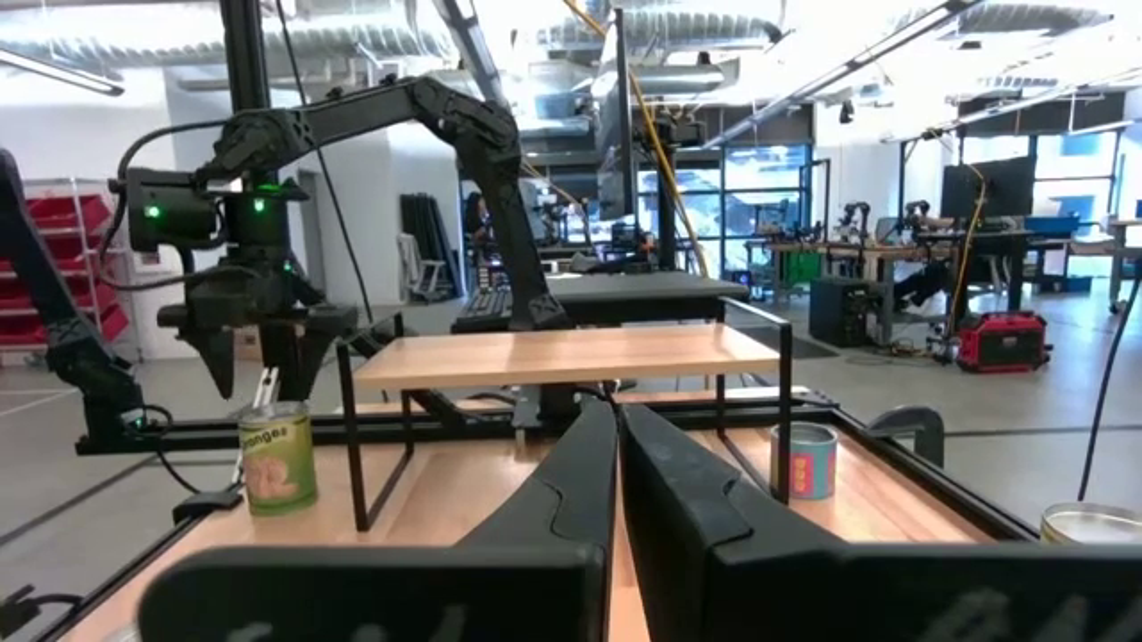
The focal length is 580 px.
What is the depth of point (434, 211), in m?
5.54
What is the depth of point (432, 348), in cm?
63.7
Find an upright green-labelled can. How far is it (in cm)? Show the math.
Location: (273, 457)
Edges: (272, 404), (283, 512)
Apparent size = √((283 - 272)² + (512 - 404)²) = 109 px
Actual size ≈ 10.9 cm
Distance = focal length × actual size / apparent size = 580 × 10.9 / 109 = 58.0 cm
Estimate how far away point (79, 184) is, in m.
4.78
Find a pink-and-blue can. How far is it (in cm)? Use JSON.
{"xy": [807, 459], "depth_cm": 56.1}
